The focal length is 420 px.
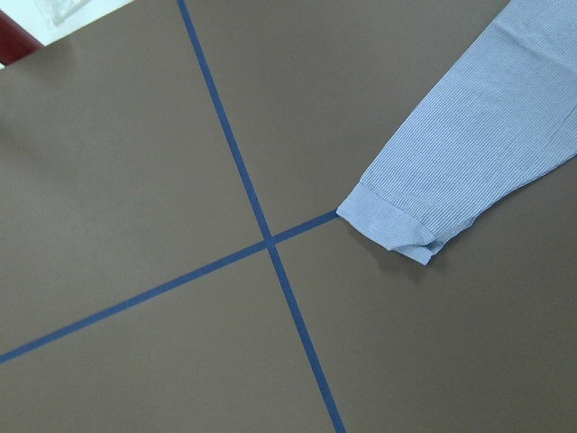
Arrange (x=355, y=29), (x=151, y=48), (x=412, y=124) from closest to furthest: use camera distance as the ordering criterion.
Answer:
(x=412, y=124) → (x=355, y=29) → (x=151, y=48)

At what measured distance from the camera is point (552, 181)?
1.455 ft

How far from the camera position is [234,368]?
1.528 feet

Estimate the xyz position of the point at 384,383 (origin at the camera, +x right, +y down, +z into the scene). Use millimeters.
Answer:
(99, 170, 434)

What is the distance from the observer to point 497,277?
17.10 inches

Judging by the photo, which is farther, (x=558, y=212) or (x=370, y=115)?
(x=370, y=115)

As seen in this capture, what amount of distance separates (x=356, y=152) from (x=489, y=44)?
0.647ft

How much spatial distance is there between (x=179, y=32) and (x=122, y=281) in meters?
0.340

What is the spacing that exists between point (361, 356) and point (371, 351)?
1.3 cm

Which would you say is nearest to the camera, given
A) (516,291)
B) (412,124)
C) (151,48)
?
(516,291)

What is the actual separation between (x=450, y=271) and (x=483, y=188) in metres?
0.096

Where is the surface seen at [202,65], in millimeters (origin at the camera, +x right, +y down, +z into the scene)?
(-114, -203, 555)

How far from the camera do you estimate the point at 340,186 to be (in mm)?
486

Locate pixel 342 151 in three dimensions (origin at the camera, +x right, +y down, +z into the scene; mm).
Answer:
(63, -80, 494)

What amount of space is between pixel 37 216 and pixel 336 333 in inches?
16.48

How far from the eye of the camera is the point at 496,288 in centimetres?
43.3

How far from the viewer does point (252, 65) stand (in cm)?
54.0

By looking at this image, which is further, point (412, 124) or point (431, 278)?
point (412, 124)

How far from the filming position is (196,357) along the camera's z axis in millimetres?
476

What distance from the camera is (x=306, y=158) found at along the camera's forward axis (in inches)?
19.72

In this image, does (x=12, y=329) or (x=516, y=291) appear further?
(x=12, y=329)

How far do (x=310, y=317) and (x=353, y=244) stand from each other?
3.70 inches

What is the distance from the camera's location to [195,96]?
21.54 inches
